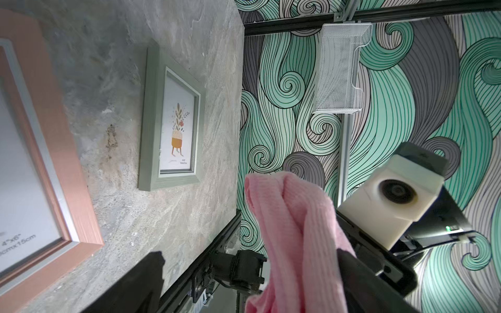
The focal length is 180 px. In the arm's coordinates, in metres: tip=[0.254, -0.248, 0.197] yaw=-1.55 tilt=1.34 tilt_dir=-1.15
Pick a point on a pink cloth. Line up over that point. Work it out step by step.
Pink cloth: at (317, 290)
Where the gripper would land: (34, 223)
Offset right in the image ≈ -0.016 m (measured parallel to the ground, though from here the point appears right of the landing spot)
Offset up in the image ≈ 0.002 m
Image right, in the arm's axes = (cos(yaw), sin(yaw)) = (cos(-1.55), sin(-1.55)) = (0.021, -1.000)
Image up, in the arm's axes = (-sin(yaw), cos(yaw)) = (1.000, 0.021)
Move = offset right × image right + offset up × image up = -0.016 × (0.021, -1.000) + 0.002 × (1.000, 0.021) = (0.002, 0.016) m
Goal = tip + move = (0.254, -0.248) + (0.002, 0.016) = (0.256, -0.232) m
Length of the move = √(0.002² + 0.016²) = 0.016 m
Lined up to begin with (within 0.02 m)? 0.016 < 0.02, so yes
